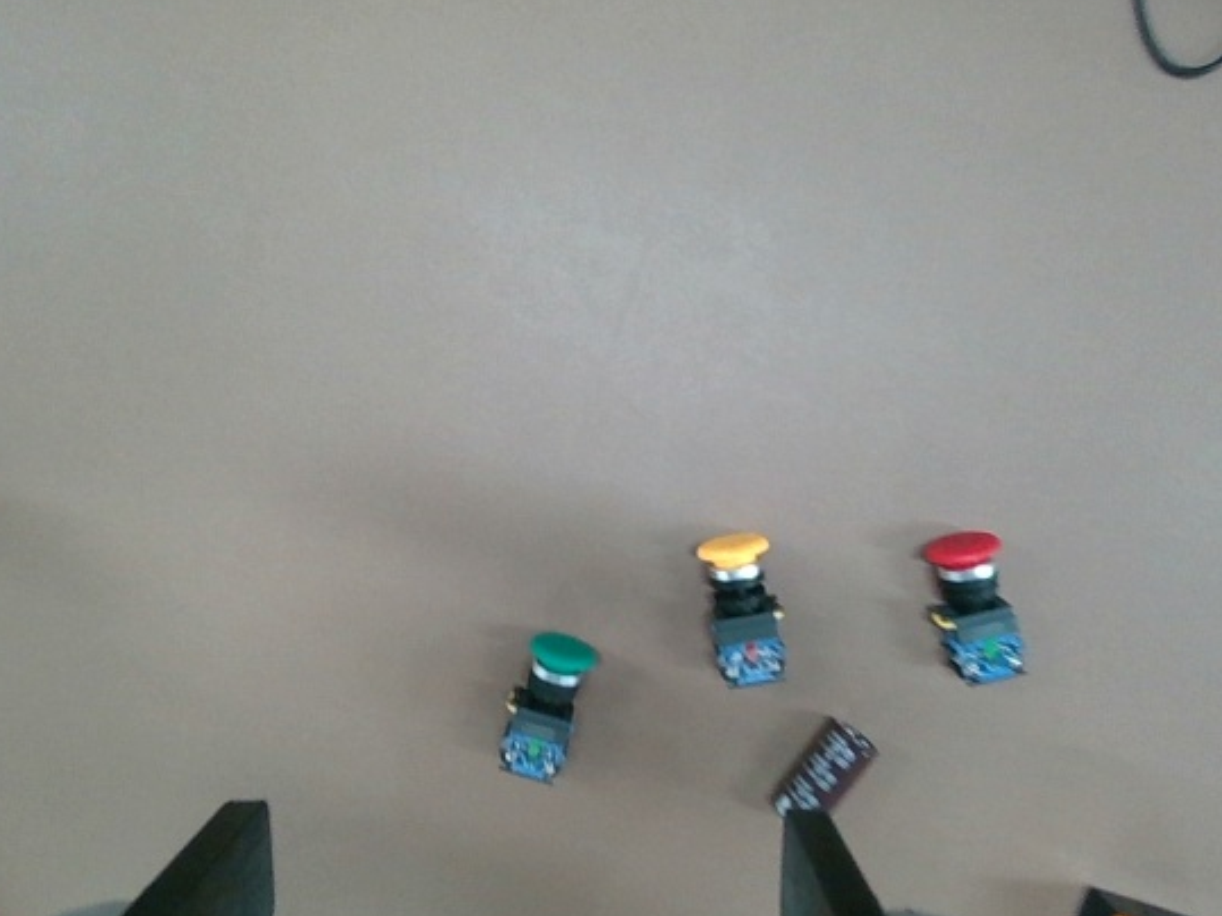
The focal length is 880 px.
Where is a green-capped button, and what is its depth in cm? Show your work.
Pixel: (570, 656)
Opposite edges: (533, 654), (597, 654)
Apparent span = 597 - 533 = 64 px
Physical span: about 3.7 cm
Distance = focal length * physical span / apparent span = 880 * 3.7 / 64 = 50.9 cm
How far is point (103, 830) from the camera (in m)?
0.540
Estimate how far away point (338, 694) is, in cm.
52.0
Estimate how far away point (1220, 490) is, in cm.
47.6
